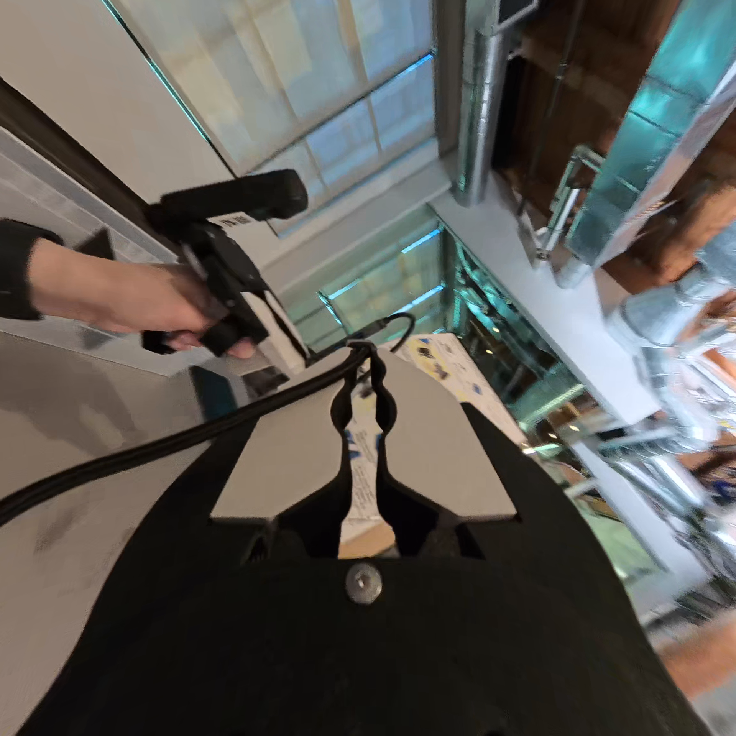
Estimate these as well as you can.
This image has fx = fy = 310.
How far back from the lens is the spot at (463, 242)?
Around 3.26 metres.
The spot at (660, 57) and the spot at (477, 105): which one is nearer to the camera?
The spot at (660, 57).
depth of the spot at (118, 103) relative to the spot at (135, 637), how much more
Around 1.97 metres.
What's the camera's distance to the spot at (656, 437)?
Around 2.42 metres.
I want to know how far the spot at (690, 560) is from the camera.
Around 3.01 metres.
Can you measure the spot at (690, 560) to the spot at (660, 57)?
Around 4.09 metres.
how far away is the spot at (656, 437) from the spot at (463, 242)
Around 2.40 metres.
